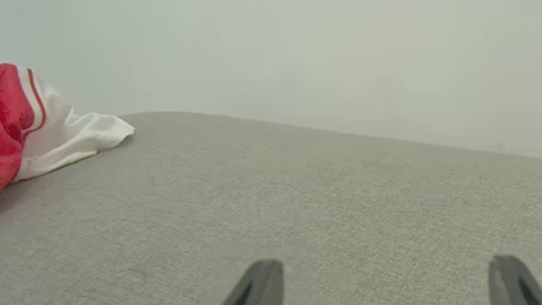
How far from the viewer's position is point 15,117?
1.626 feet

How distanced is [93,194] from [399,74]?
370mm

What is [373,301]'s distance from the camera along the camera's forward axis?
0.818ft

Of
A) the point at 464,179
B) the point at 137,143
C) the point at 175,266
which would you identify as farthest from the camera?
the point at 137,143

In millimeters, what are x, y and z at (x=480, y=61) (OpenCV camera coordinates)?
(229, -104, 565)

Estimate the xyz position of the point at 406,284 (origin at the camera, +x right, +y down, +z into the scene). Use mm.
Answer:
(68, 66, 255)

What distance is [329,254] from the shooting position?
293 millimetres

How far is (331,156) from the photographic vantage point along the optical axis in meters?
0.430

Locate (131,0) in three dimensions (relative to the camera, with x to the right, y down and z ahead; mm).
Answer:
(-191, -212, 871)

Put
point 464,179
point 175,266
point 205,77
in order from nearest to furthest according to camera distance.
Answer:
point 175,266
point 464,179
point 205,77

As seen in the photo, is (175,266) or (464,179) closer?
(175,266)

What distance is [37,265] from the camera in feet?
1.176

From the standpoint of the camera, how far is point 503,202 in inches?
12.27

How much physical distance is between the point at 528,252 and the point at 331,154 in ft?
0.679

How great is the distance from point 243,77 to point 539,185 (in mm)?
528

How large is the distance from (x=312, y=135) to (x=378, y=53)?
0.207m

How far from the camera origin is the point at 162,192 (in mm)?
419

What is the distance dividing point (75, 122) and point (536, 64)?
1.491 feet

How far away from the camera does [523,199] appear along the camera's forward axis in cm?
31.0

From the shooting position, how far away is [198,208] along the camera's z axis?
379 millimetres

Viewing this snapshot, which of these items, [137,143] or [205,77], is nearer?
[137,143]

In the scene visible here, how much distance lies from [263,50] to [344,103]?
0.435 feet

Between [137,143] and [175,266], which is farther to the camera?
[137,143]
